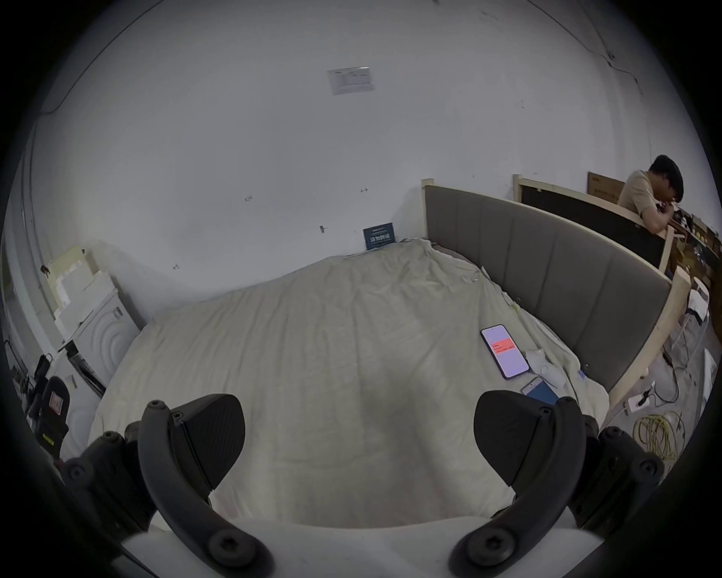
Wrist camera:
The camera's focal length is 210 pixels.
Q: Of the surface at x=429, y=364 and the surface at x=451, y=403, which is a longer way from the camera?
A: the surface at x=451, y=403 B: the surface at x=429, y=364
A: B
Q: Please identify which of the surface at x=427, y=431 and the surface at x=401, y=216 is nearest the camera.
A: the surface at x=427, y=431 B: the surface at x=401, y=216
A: A
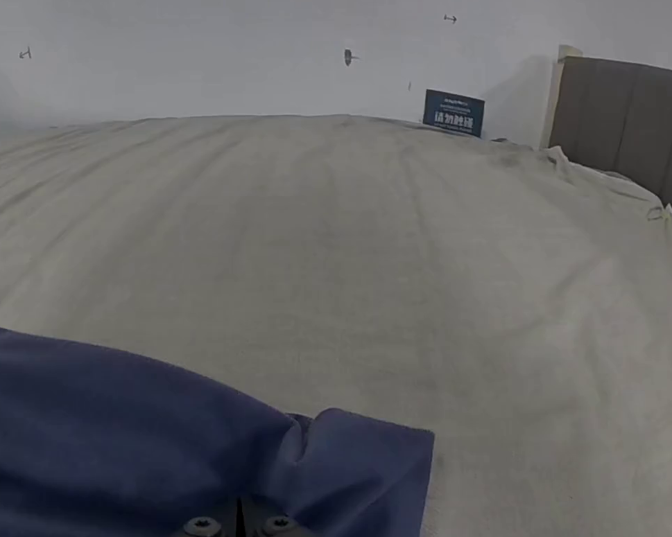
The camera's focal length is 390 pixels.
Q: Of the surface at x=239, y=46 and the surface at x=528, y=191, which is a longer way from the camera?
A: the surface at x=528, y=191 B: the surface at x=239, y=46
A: B
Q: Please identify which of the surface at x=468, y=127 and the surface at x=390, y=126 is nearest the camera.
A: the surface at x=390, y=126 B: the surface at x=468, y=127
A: A
